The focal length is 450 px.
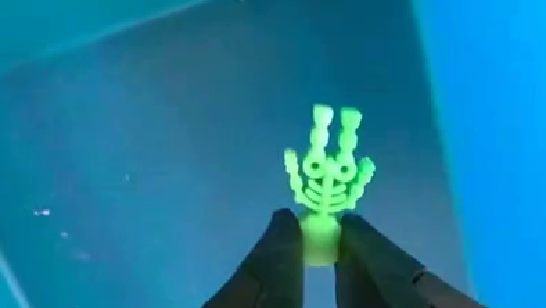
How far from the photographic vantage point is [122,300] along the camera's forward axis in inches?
6.71

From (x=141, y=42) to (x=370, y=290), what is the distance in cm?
10.4

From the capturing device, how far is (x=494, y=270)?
144 mm

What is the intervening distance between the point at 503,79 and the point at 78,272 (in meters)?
0.16

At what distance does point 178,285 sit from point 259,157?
0.06 m

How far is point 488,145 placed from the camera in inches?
5.19

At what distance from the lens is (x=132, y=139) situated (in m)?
0.15

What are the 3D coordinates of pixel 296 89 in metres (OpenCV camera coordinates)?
(0.007, -0.019, 0.136)

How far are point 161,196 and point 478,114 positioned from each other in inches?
4.11

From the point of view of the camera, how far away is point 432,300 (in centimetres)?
6.3

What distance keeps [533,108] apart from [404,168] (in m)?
0.04

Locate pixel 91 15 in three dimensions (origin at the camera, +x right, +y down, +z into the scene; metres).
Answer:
(-0.054, -0.041, 0.135)

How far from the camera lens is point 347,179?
0.10m

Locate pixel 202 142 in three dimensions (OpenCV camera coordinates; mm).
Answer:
(-22, -4, 146)

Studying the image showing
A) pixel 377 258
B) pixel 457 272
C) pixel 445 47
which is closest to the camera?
pixel 377 258

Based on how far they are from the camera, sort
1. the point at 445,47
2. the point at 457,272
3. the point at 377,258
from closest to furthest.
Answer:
the point at 377,258 → the point at 445,47 → the point at 457,272

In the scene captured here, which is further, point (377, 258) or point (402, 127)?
point (402, 127)

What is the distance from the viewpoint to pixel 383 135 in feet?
0.45

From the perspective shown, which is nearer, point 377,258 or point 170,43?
point 377,258

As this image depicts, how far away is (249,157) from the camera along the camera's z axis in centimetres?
14.5

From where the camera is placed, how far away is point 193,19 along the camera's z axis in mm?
134
